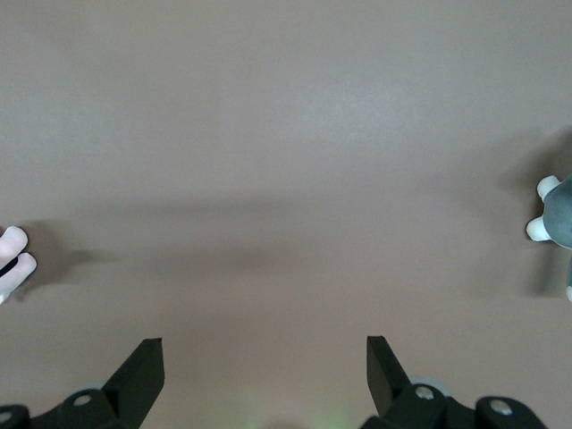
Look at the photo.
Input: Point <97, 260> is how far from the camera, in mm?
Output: ~636 millimetres
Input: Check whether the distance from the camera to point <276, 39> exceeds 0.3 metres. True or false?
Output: true
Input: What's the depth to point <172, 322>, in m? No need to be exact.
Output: ~0.65 metres
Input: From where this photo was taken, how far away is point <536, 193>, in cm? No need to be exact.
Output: ~58 centimetres
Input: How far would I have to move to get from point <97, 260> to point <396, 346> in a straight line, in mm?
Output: ~577 millimetres
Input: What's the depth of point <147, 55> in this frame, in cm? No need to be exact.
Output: ~57 centimetres
